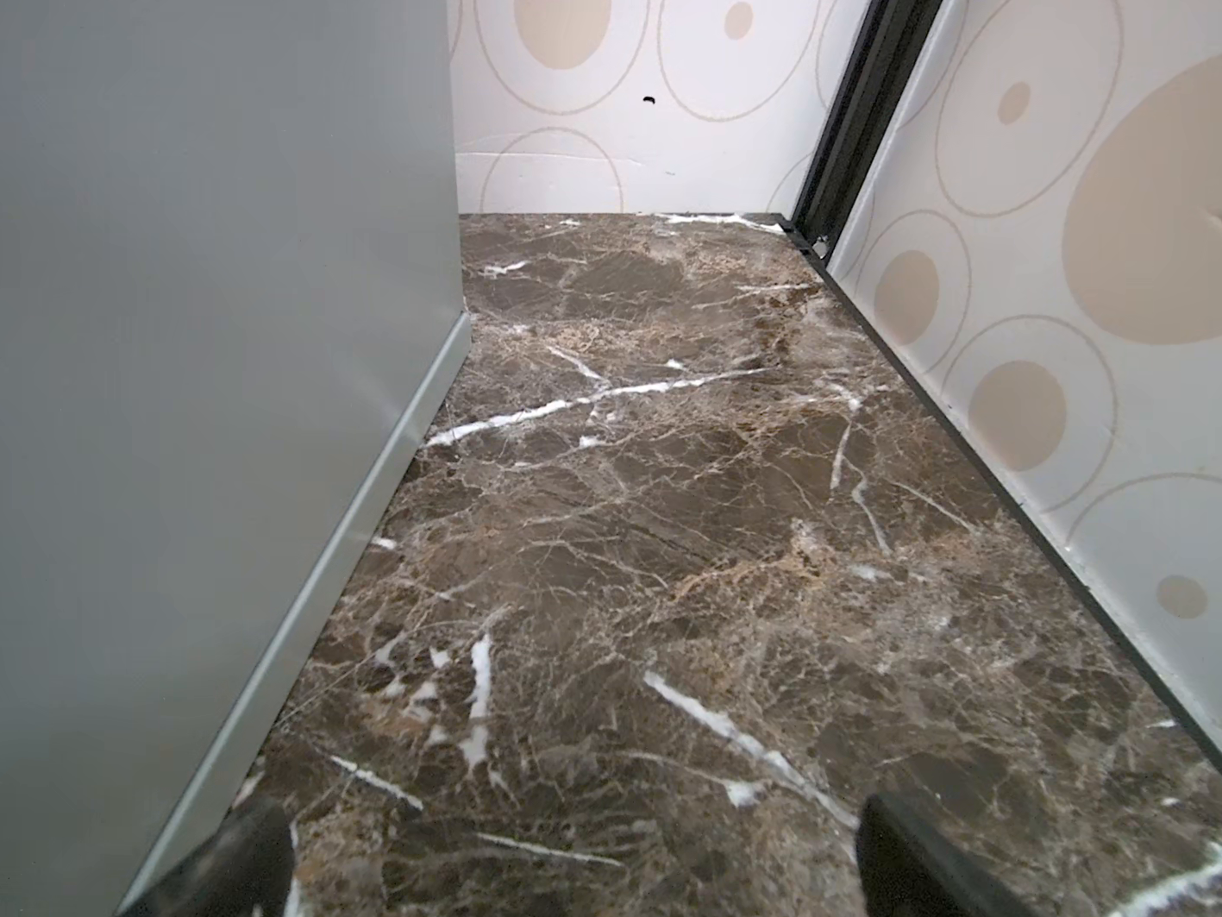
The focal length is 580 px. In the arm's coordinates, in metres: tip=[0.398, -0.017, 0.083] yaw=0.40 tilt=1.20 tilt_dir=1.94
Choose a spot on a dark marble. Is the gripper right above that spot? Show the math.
Dark marble: at (703, 607)
Spot straight below the gripper: (545, 911)
Gap right in the picture ≈ 0.055 m
Gap up in the picture ≈ 0.086 m
Picture right, in the arm's axes = (cos(yaw), sin(yaw)) = (cos(0.40), sin(0.40)) = (0.921, 0.389)
Picture up, in the arm's axes = (-sin(yaw), cos(yaw)) = (-0.389, 0.921)
Move = gap right · picture right + gap up · picture up = 0.055 · (0.921, 0.389) + 0.086 · (-0.389, 0.921) = (0.017, 0.101) m
Goal = tip + move = (0.398, -0.017) + (0.017, 0.101) = (0.415, 0.084) m
Length of the move = √(0.017² + 0.101²) = 0.102 m
Lined up (within 0.02 m)? 0.102 ≥ 0.02, so no
